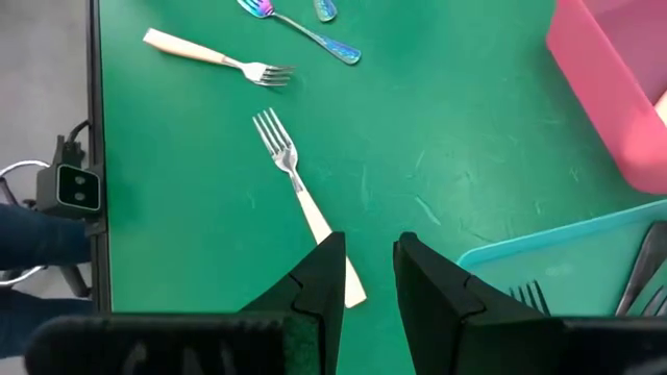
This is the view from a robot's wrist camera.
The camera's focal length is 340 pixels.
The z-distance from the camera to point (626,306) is 0.242 m.
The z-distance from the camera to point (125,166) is 0.370 m.
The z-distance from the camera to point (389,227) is 0.296 m.
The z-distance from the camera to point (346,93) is 0.339 m.
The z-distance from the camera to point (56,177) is 0.318 m.
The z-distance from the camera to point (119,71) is 0.410 m.
